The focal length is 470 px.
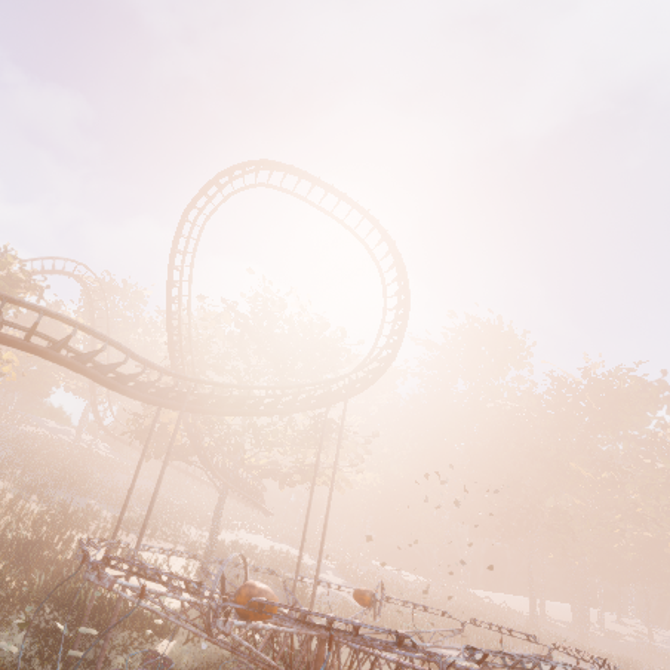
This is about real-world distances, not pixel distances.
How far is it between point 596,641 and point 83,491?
71607 mm

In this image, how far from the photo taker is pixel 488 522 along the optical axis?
65.5 meters

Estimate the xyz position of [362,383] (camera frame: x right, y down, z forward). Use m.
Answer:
(1.34, 2.42, 24.63)

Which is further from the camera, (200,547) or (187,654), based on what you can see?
(200,547)

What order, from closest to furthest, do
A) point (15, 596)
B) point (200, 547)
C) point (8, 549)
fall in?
point (15, 596)
point (8, 549)
point (200, 547)

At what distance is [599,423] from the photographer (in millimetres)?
67810

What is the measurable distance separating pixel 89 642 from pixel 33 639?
6.06 feet

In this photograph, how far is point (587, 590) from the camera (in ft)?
212

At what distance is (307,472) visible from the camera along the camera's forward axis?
32.4 metres

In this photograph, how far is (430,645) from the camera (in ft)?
33.5

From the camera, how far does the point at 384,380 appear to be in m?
68.0

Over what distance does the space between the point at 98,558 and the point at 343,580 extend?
27280mm

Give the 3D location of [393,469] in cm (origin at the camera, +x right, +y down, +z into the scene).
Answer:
(754, 1758, 6453)

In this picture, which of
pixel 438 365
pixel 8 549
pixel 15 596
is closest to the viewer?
pixel 15 596

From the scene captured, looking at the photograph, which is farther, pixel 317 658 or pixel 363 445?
pixel 363 445

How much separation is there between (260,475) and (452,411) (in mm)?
37096

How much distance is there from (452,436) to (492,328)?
56.2 feet

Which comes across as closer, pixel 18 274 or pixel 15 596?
pixel 15 596

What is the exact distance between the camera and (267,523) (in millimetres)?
64708

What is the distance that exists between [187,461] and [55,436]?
188 feet

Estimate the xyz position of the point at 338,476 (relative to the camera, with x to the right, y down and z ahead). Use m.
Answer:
(0.16, 9.90, 34.24)

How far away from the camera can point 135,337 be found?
7628 centimetres

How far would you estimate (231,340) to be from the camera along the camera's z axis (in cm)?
3111
